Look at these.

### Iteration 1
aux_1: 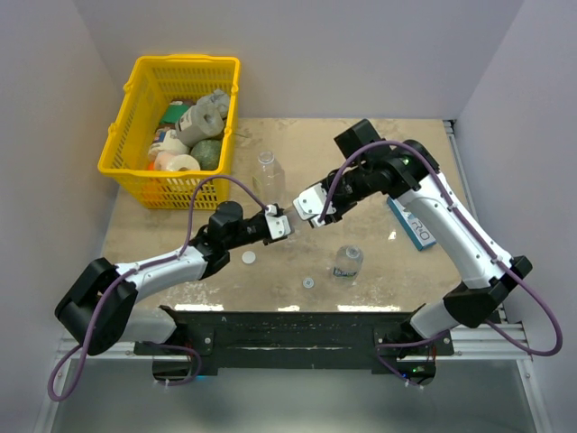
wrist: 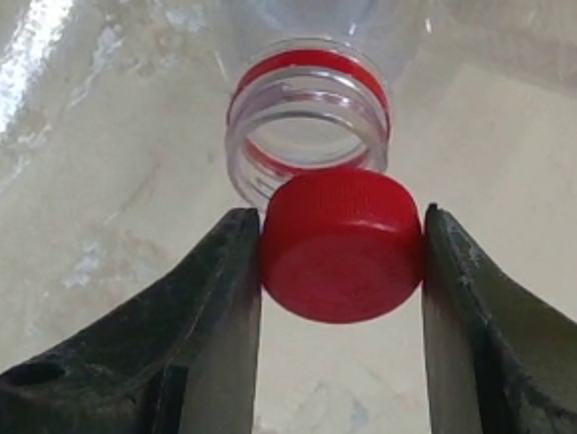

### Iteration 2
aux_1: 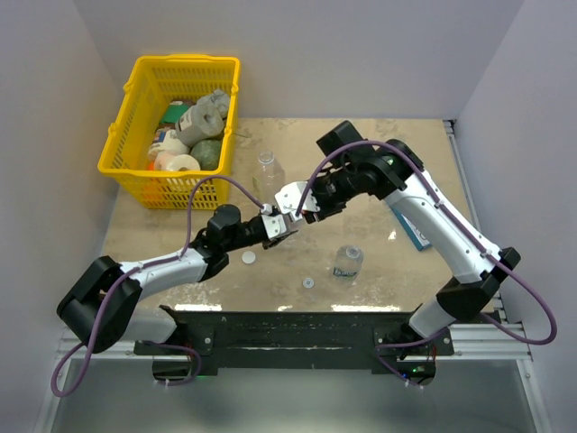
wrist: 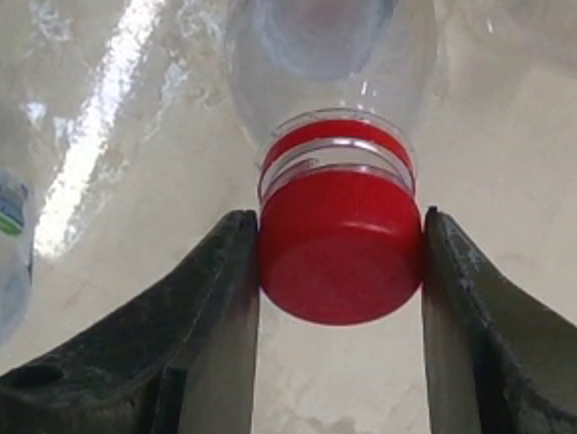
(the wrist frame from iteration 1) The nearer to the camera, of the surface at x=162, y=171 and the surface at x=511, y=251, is the surface at x=162, y=171.
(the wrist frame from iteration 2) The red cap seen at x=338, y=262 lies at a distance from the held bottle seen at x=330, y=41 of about 5.1 cm.
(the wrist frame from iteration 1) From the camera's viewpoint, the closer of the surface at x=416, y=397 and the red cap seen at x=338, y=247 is the red cap seen at x=338, y=247.
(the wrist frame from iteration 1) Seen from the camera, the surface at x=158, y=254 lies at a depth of 45.8 cm.
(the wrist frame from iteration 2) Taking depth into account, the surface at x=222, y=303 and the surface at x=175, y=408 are 2.7 cm apart.
